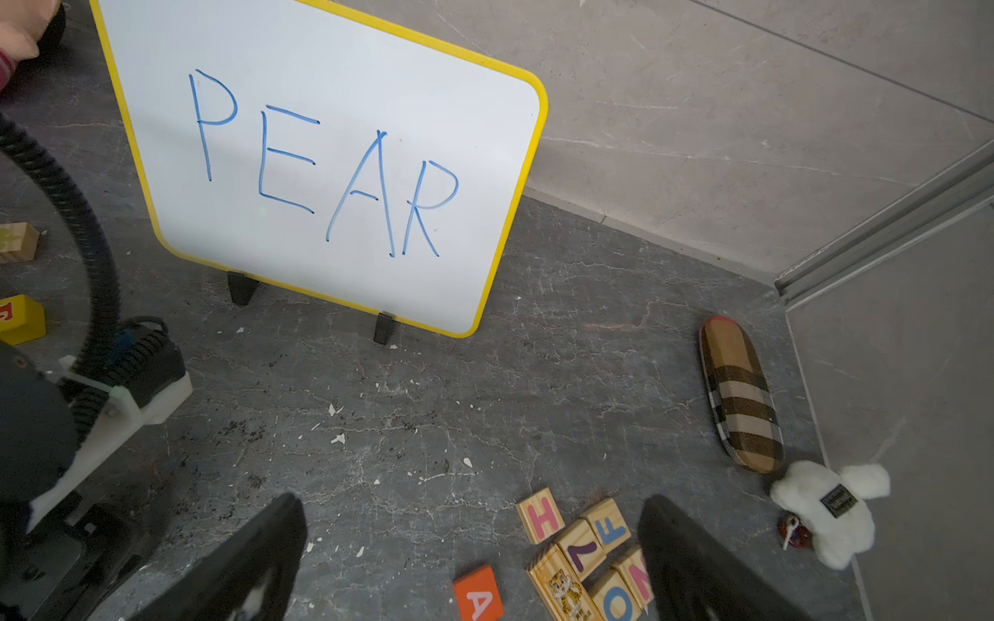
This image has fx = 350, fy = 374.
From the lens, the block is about 25.3 cm away.
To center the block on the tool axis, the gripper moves 0.2 cm to the left and 20.0 cm down.
